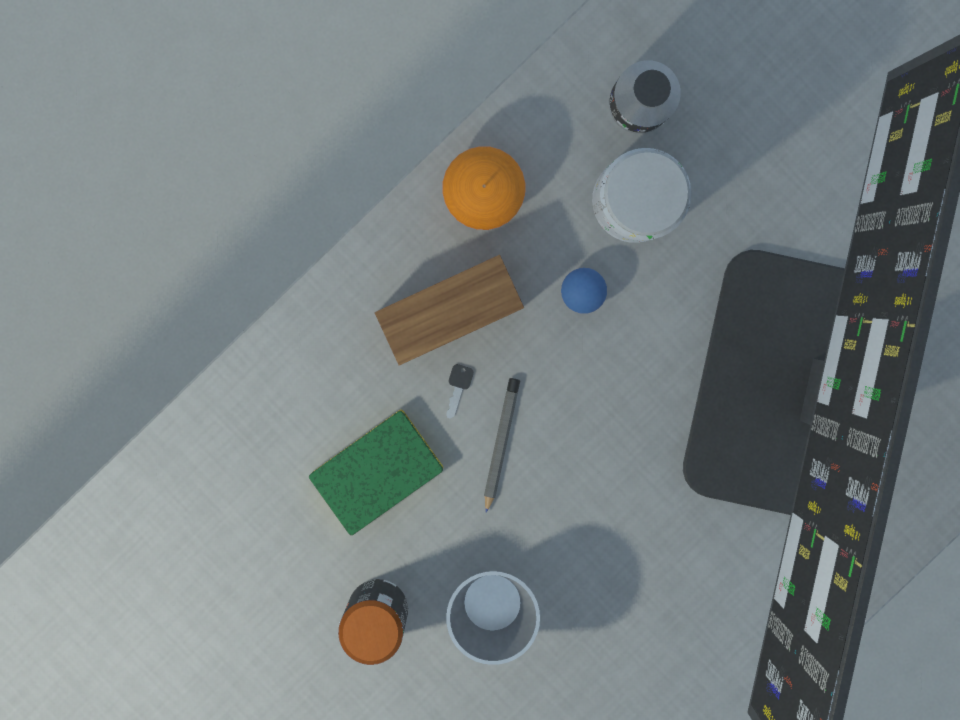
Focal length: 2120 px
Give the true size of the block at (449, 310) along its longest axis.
about 0.12 m
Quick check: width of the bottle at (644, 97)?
about 0.05 m
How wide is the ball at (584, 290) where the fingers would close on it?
about 0.04 m
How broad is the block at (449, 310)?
about 0.05 m
